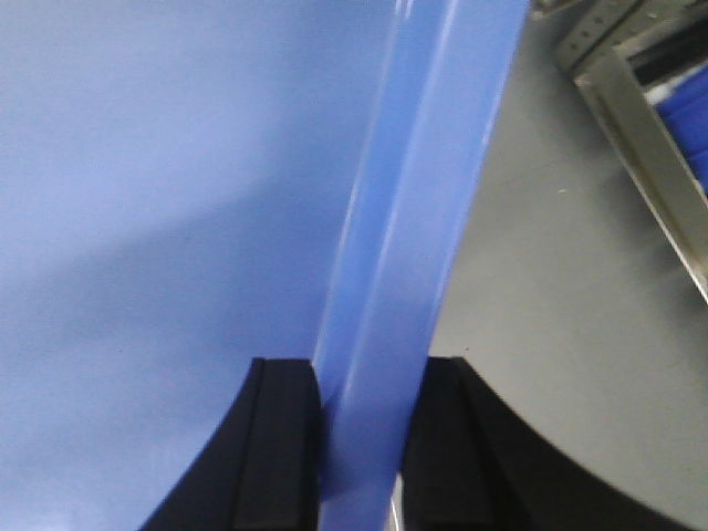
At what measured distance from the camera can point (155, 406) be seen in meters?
0.191

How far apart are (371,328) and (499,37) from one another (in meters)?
0.056

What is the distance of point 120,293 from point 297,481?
13.7cm

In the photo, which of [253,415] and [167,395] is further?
[167,395]

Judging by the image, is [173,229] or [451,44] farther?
[173,229]

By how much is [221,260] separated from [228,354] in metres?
0.034

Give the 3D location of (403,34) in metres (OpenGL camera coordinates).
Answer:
(0.015, 0.064, -0.166)

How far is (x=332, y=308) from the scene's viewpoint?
182mm

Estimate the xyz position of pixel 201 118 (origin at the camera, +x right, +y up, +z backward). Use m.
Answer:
(-0.055, 0.047, -0.199)

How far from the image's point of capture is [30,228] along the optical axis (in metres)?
0.188

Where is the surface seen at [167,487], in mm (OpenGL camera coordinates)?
(-66, -85, -196)

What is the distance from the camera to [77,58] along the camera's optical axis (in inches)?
8.03

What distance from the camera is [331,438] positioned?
10.0 centimetres

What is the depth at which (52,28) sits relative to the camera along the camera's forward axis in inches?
7.96

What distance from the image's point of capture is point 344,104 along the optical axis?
19.0 cm

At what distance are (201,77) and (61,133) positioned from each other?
5.5cm

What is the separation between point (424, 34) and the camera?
101 mm

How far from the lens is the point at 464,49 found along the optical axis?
96 mm

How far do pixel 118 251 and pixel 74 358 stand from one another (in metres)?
0.041

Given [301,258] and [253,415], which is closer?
[253,415]

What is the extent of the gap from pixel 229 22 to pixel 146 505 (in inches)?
6.83
